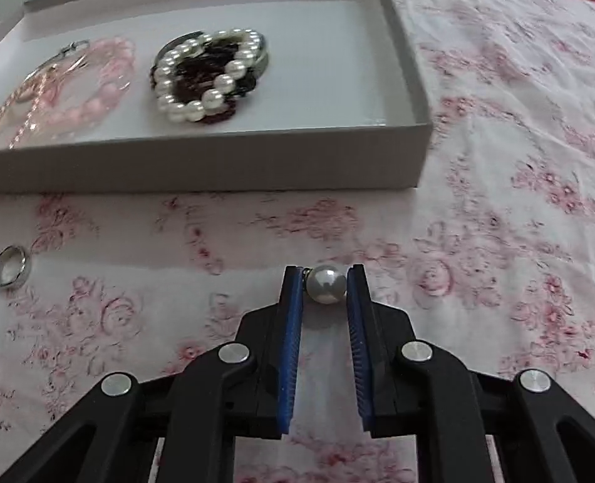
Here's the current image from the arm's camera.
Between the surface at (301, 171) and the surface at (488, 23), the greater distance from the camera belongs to the surface at (488, 23).
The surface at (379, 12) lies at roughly two hundred five millimetres from the camera.
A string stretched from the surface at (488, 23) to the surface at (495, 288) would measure two hundred twelve millimetres.
